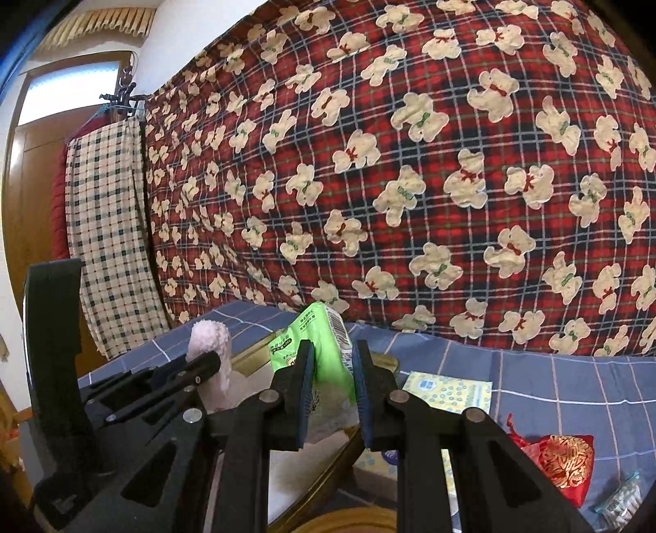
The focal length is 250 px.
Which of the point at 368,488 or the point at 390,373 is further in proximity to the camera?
the point at 368,488

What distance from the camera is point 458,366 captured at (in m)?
0.30

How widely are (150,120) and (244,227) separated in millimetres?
747

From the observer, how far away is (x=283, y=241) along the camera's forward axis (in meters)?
0.46

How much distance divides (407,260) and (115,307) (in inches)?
42.28

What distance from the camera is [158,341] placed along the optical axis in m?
0.45

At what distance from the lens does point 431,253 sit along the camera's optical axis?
329 mm

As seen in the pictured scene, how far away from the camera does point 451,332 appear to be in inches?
14.54

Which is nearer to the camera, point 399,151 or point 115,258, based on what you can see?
point 399,151

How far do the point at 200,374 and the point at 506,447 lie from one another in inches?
6.95

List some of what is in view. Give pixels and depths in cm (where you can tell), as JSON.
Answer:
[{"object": "patterned tissue pack", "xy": [446, 391], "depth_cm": 20.4}, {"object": "green tissue pack", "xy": [323, 340], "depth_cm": 12.7}, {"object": "red pouch", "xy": [562, 455]}]

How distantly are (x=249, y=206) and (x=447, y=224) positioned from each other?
0.36m

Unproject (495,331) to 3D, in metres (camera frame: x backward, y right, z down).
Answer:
(-0.328, 0.256, 0.077)

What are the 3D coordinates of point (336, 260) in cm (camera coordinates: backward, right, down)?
(-41.4, 1.0, -3.6)

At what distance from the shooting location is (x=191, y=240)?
0.72 m

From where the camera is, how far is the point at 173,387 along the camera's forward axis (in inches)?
4.65

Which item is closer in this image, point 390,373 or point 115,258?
point 390,373

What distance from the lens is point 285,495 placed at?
5.17 inches
